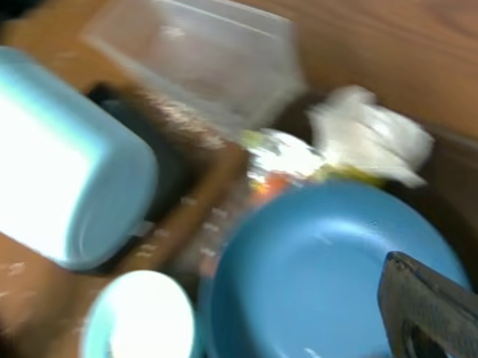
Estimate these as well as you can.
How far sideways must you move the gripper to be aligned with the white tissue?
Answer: right: 17.7cm
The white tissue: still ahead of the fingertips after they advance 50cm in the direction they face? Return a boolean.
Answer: false
